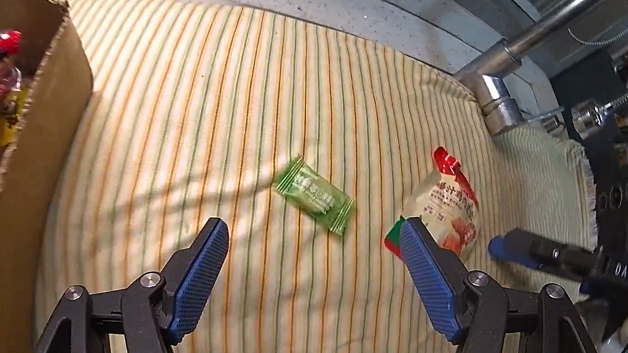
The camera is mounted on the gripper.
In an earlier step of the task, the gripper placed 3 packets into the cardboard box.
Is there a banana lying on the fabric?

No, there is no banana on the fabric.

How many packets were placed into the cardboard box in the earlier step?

In the earlier step, 3 packets were placed into the cardboard box.

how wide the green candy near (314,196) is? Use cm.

2.3 cm

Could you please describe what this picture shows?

The picture shows a gripper with blue-padded fingers above a striped cloth on which a small green packet and a larger red and cream package lie, with part of a cardboard box at the left edge.

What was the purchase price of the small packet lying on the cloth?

The price of the packet cannot be determined from the photo.

